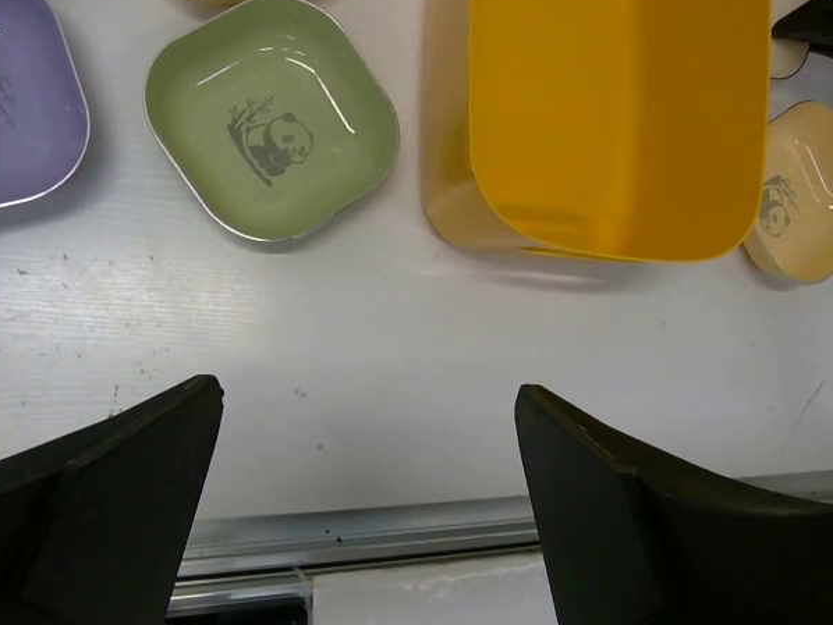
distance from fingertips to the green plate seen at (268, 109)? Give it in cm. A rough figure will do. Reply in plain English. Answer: I'd put it at 29 cm.
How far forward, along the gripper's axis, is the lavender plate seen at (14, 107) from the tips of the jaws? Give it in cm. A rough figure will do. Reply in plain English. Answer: 23 cm along the approach axis.
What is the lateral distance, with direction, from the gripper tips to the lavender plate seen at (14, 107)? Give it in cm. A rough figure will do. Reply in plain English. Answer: My estimate is 23 cm left.
